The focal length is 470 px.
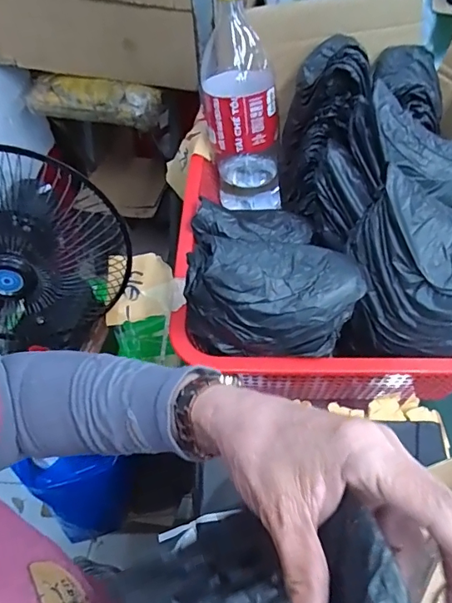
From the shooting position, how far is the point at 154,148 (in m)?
1.56

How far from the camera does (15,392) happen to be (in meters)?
0.32

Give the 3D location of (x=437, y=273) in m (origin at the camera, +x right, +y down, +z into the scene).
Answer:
(0.190, -0.025, 0.410)

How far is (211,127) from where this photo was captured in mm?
641

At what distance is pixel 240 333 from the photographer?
432 millimetres

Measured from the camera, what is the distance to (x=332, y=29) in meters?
0.66

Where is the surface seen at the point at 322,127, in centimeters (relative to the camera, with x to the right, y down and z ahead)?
(11.6, -20.5, 56.0)

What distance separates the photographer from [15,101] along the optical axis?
4.300 feet

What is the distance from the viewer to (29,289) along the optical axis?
1.531ft

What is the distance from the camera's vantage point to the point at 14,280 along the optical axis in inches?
17.84

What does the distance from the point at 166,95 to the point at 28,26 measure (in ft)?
1.04

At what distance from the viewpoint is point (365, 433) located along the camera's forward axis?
18.8 cm

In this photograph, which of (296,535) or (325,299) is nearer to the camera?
(296,535)

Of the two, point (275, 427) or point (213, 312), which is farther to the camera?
point (213, 312)

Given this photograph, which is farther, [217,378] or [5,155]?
[5,155]

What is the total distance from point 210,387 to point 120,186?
1300 mm

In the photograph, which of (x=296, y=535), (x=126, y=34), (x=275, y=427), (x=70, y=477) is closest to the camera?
(x=296, y=535)

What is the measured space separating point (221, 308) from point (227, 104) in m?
0.31

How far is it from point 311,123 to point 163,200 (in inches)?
35.38

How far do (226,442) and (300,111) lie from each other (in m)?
0.52

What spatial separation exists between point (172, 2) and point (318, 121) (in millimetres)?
748

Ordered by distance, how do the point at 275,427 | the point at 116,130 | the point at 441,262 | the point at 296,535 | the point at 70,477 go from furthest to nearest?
the point at 116,130 → the point at 70,477 → the point at 441,262 → the point at 275,427 → the point at 296,535

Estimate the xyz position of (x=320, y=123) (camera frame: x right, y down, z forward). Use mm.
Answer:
(113, -209, 559)
